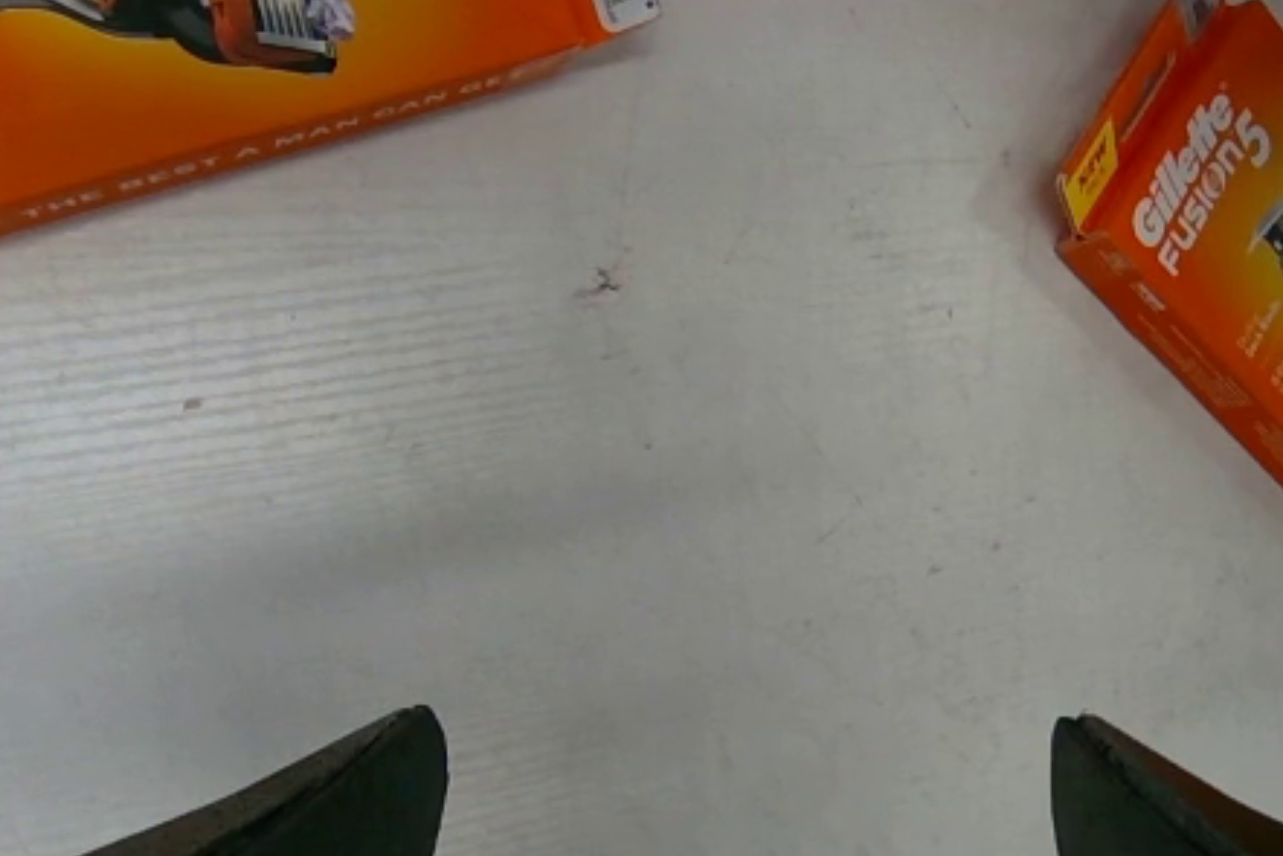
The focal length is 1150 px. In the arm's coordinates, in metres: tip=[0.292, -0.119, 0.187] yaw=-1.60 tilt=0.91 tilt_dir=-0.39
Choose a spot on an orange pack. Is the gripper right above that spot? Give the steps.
Orange pack: at (1249, 233)
Going straight down, the gripper lands at: (513, 629)
Offset right in the image: about 0.229 m
Offset up in the image: about 0.125 m
Image right, in the arm's axes = (cos(yaw), sin(yaw)) = (cos(-1.60), sin(-1.60)) = (-0.029, -1.000)
Image up, in the arm's axes = (-sin(yaw), cos(yaw)) = (1.000, -0.029)
Move = offset right * image right + offset up * image up = 0.229 * (-0.029, -1.000) + 0.125 * (1.000, -0.029) = (0.118, -0.233) m
Goal = tip + move = (0.292, -0.119) + (0.118, -0.233) = (0.410, -0.352) m
Length of the move = sqrt(0.118^2 + (-0.233)^2) = 0.261 m
Lined up (within 0.02 m)? 0.261 >= 0.02, so no
